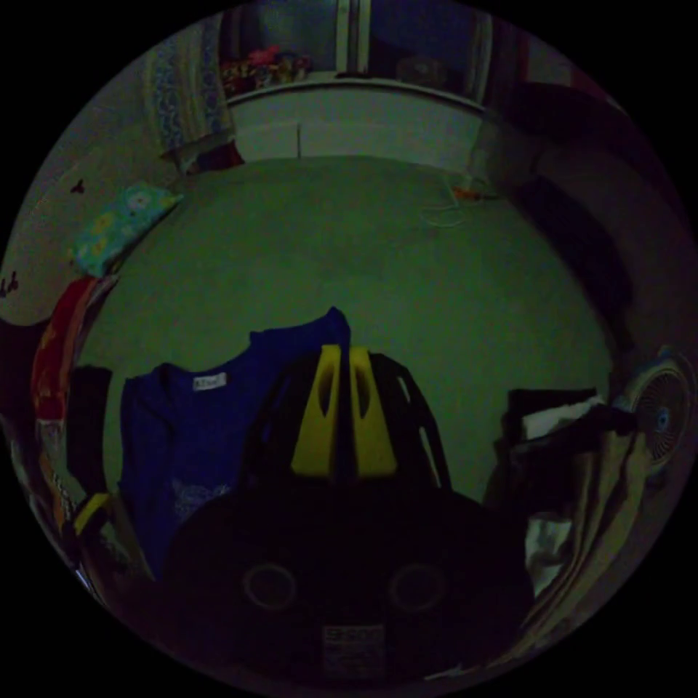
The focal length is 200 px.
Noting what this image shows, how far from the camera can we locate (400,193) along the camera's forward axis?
1.857ft

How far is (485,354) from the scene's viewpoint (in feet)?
1.010

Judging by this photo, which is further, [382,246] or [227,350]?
[382,246]

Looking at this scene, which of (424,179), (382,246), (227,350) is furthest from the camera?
(424,179)

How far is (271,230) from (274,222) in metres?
0.045

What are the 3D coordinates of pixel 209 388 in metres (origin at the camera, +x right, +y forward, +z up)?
(-0.217, 0.270, -0.049)

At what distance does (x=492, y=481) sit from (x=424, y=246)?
487mm

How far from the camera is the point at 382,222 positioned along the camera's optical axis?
0.466 metres

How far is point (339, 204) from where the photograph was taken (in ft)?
1.670

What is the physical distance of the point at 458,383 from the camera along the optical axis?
287 millimetres

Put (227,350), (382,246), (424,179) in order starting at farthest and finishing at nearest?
(424,179) → (382,246) → (227,350)

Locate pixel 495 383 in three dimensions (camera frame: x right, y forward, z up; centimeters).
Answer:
(23.8, 28.5, -4.4)

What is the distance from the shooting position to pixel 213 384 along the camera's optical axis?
0.892 feet

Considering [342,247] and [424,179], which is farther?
[424,179]

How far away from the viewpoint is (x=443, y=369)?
29.7 cm

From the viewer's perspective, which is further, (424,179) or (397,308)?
(424,179)

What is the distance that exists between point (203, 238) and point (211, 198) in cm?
40.5

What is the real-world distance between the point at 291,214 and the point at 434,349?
1.708 feet

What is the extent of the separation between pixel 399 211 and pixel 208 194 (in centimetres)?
87.7

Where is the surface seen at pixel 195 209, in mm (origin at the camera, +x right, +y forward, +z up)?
(-637, 564, 602)

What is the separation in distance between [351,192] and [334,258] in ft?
1.243

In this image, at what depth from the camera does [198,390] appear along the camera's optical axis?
0.268 meters

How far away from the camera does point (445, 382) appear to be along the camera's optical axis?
11.34 inches
